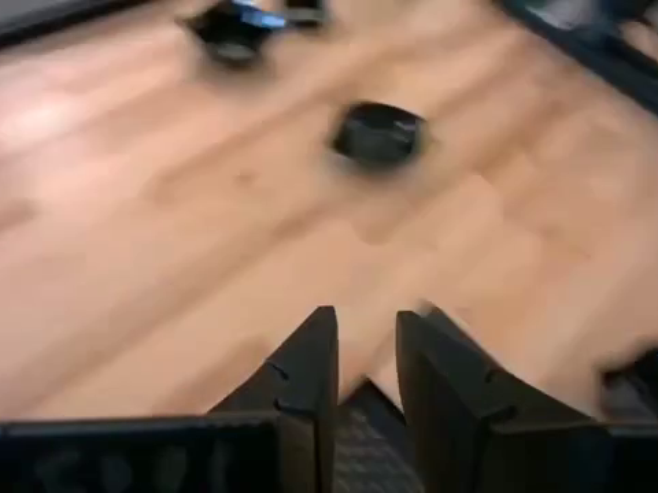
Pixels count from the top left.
how far away is the spot at pixel <288, 330> from the camera in this shot
In millimetres, please. Answer in JSON.
Answer:
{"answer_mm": 354}
Camera-to-spot at pixel <485, 154> range? In millimetres, please. Answer in JSON.
Answer:
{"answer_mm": 485}
Depth of the spot at pixel <603, 375> from the viewer? In millimetres, please. Answer in JSON.
Answer:
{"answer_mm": 355}
Tell me the distance between the spot at pixel <390, 434> and the spot at pixel <288, 330>. In millimetres, please. Answer in JSON.
Answer:
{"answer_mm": 109}
